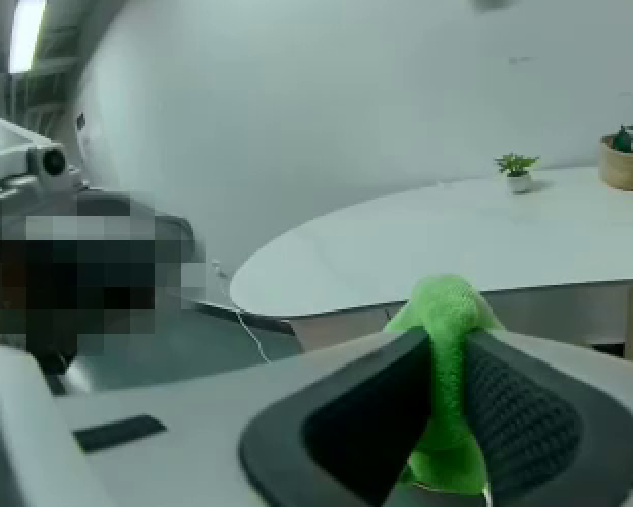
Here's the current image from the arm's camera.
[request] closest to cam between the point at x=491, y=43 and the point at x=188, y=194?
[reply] the point at x=491, y=43
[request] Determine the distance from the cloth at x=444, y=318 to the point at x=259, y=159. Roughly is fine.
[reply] approximately 1.35 m
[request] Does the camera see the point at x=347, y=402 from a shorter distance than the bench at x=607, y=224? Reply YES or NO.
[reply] YES
